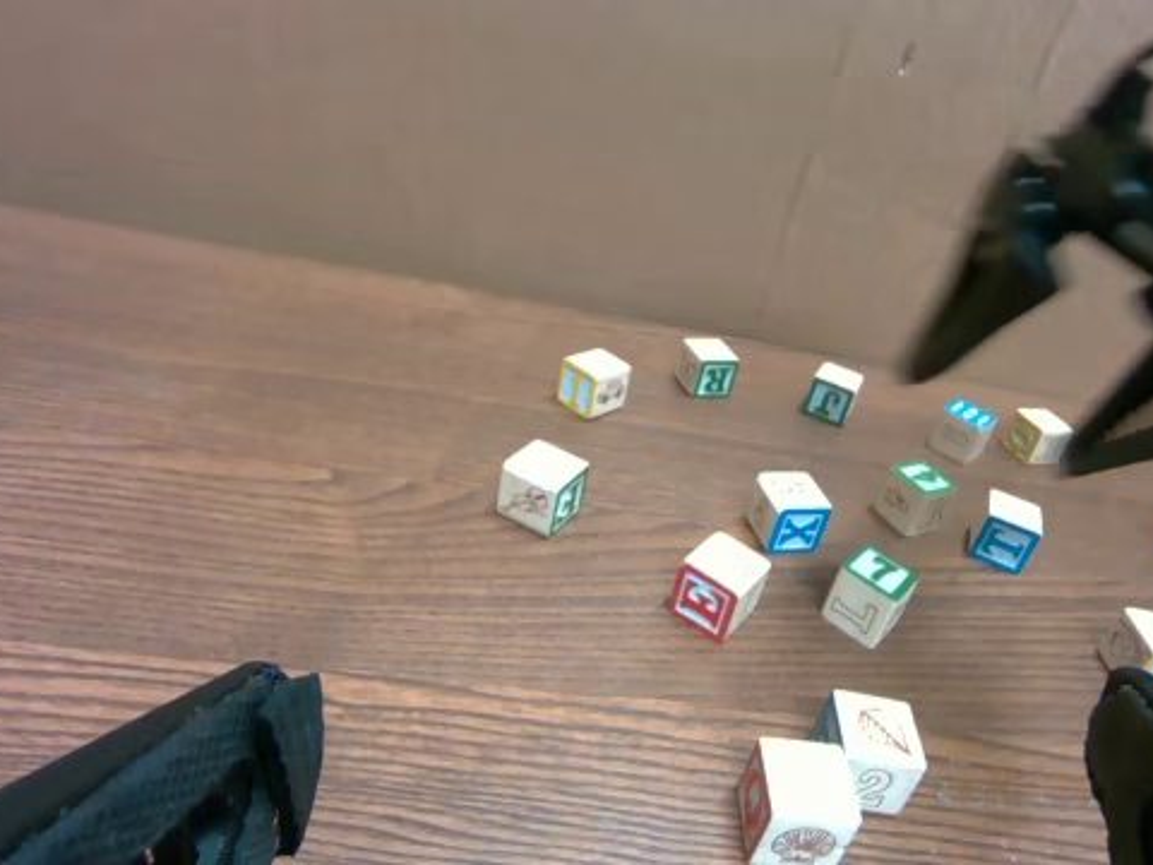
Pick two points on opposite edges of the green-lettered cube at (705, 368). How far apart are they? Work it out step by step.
Physical size ~ 4.0 cm
Opposite edges: (678, 368), (738, 368)
Apparent size = 738 - 678 = 60 px
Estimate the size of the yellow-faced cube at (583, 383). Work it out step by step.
Physical size ~ 4.2 cm
Opposite edges: (558, 383), (628, 383)
Apparent size = 628 - 558 = 70 px
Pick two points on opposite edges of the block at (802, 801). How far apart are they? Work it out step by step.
Physical size ~ 4.0 cm
Opposite edges: (738, 801), (856, 801)
Apparent size = 856 - 738 = 118 px
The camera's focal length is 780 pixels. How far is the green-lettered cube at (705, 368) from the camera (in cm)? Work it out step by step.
Distance from the camera = focal length * physical size / apparent size = 780 * 4.0 / 60 = 52.0 cm
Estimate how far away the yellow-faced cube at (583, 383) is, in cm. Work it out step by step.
Distance from the camera = focal length * physical size / apparent size = 780 * 4.2 / 70 = 46.8 cm
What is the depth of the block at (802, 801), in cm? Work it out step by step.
Distance from the camera = focal length * physical size / apparent size = 780 * 4.0 / 118 = 26.4 cm
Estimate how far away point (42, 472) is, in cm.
33.1
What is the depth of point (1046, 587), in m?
0.43
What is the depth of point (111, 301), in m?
0.46
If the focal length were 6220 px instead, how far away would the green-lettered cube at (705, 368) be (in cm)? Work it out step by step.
Distance from the camera = focal length * physical size / apparent size = 6220 * 4.0 / 60 = 414.7 cm
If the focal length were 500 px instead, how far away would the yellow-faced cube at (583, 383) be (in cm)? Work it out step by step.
Distance from the camera = focal length * physical size / apparent size = 500 * 4.2 / 70 = 30.0 cm
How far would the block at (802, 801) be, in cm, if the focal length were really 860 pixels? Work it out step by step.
Distance from the camera = focal length * physical size / apparent size = 860 * 4.0 / 118 = 29.2 cm
